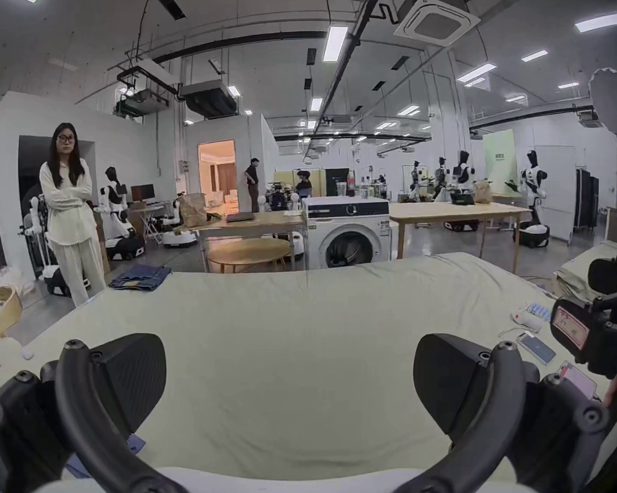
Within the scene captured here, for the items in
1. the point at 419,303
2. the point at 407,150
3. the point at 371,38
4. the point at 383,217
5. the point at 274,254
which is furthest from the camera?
the point at 407,150

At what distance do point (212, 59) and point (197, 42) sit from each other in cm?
138.1

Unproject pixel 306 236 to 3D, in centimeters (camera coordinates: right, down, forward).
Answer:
(-1.6, -6.5, 153.0)

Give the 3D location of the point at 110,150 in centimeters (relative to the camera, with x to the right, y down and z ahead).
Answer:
(-434.5, -205.0, 328.1)

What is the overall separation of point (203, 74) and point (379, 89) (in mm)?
6966

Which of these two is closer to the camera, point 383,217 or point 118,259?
point 383,217

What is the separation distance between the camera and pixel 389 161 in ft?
23.62

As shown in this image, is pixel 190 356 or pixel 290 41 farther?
pixel 290 41

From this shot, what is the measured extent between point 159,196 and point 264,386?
246.80 inches

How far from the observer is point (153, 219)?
3374mm

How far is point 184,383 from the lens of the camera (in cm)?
39.7

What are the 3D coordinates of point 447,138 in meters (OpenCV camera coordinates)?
(4.158, -3.012, 5.219)

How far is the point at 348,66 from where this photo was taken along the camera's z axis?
6.06 metres

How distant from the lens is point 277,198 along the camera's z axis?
2768mm

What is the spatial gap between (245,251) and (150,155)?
5.31m

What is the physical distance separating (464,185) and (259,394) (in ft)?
15.46

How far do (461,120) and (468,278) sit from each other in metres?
6.91

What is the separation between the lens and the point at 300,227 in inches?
61.75

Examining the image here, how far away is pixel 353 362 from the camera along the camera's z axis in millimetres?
496

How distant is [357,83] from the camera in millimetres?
7237

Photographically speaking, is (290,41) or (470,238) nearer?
(470,238)

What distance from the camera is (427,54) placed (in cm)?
454.1

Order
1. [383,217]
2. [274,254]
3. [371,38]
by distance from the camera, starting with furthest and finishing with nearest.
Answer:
[371,38]
[274,254]
[383,217]
